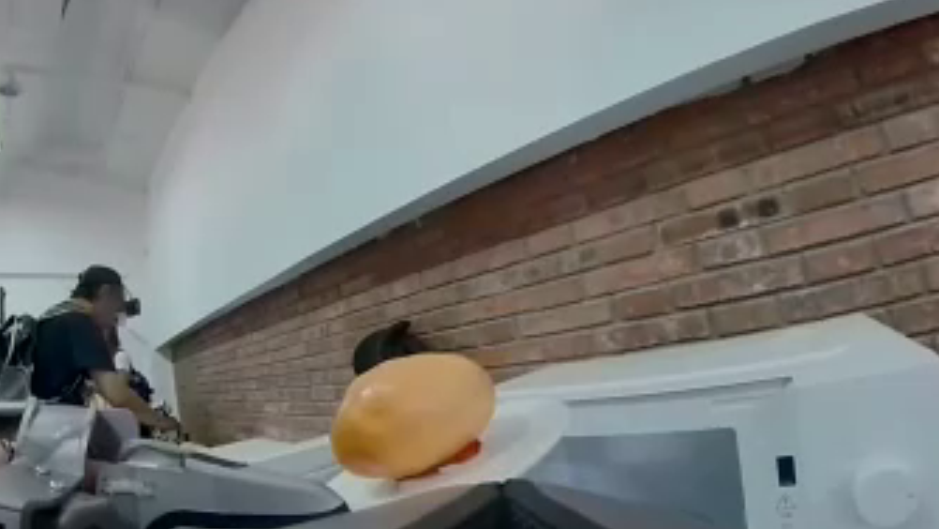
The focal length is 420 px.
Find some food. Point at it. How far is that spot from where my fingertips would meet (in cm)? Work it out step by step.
Where the fingertips would meet: pixel (486, 473), depth ≈ 10.7 cm
Food: pixel (409, 417), depth ≈ 20.6 cm
Forward = object depth − fingertip depth = 20.6 − 10.7 = 9.9 cm
Right of the fingertips ≈ -4.6 cm
Down from the fingertips ≈ 2.0 cm
Distance = √(forward² + right² + down²) = √(9.9² + (-4.6)² + 2.0²) = 11.1 cm
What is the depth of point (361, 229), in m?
1.142
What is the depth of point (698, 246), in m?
0.737
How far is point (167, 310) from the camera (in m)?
2.816
